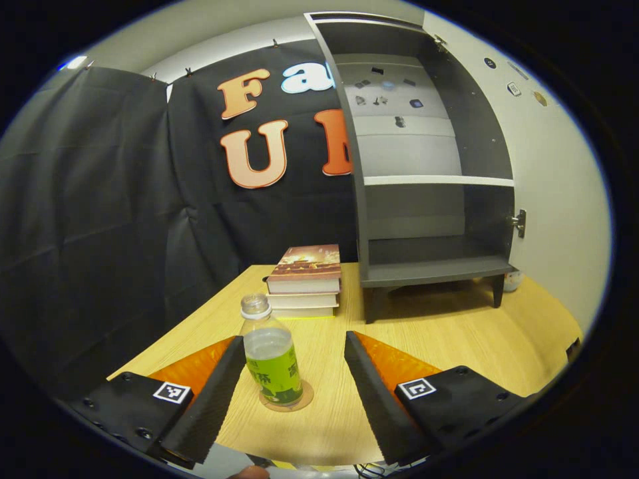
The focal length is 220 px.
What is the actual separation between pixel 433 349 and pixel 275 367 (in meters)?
0.304

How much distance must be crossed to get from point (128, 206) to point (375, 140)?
910 mm

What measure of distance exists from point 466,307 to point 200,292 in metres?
1.027

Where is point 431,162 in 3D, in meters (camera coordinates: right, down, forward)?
(0.357, -0.266, 0.557)

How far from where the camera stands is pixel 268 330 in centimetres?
18.7

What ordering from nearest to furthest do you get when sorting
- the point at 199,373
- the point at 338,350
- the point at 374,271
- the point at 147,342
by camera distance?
the point at 199,373
the point at 338,350
the point at 374,271
the point at 147,342

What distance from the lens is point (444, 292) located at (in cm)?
49.6

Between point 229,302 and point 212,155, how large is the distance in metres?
0.738

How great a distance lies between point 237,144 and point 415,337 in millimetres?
967

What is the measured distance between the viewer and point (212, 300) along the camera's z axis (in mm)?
586

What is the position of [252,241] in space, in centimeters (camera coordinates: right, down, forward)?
(-29.1, 1.2, 89.4)

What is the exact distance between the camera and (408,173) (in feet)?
1.907

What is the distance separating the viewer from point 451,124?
503mm

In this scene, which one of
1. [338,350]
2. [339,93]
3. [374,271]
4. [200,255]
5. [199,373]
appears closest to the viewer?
[199,373]

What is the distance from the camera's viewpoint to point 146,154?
2.040 ft

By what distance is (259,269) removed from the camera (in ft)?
2.741

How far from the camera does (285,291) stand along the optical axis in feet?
1.587

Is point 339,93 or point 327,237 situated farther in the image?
point 327,237

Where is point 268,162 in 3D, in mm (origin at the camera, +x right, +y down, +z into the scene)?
(-196, -349, 779)

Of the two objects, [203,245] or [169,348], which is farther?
[203,245]

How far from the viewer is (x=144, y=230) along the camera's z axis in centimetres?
62.2

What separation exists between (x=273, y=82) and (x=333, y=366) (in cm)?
113.4

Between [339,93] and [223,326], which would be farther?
[223,326]
